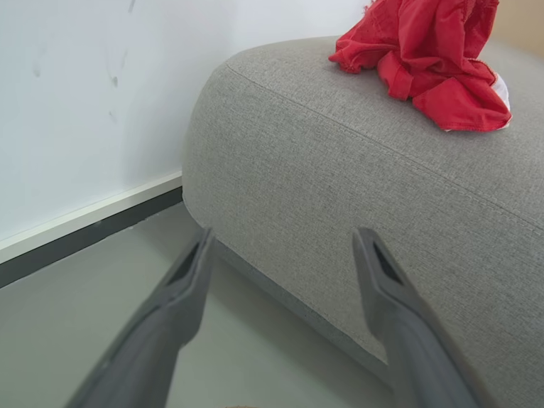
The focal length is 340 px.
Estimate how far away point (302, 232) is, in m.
0.378
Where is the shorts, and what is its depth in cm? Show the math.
Position in the image: (430, 62)
Edges: (337, 41), (485, 43)
Apparent size = sqrt((485 - 337)^2 + (43 - 41)^2) = 148 px
Real size: about 14.8 cm
Depth = focal length * real size / apparent size = 340 * 14.8 / 148 = 34.0 cm
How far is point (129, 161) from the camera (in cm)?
52.5
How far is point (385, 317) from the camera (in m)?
0.094
